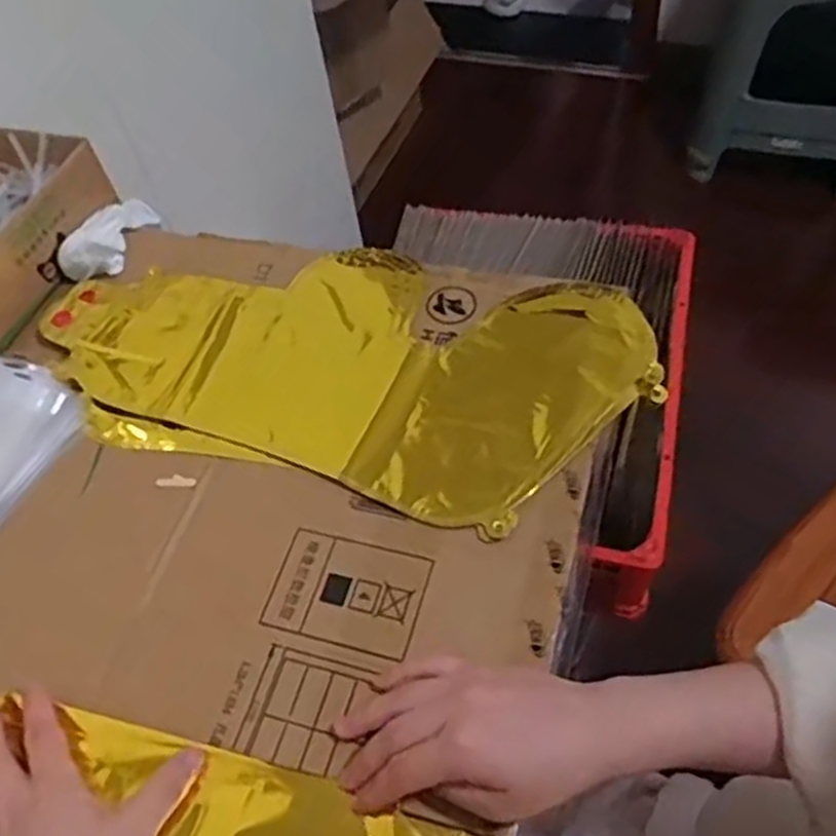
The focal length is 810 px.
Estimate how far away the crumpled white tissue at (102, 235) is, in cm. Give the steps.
Edges: (66, 278), (150, 206)
True size ~ 9.2 cm
Apparent size = sqrt((150 - 66)**2 + (278 - 206)**2) = 111 px
Depth = focal length * true size / apparent size = 810 * 9.2 / 111 = 67.1 cm
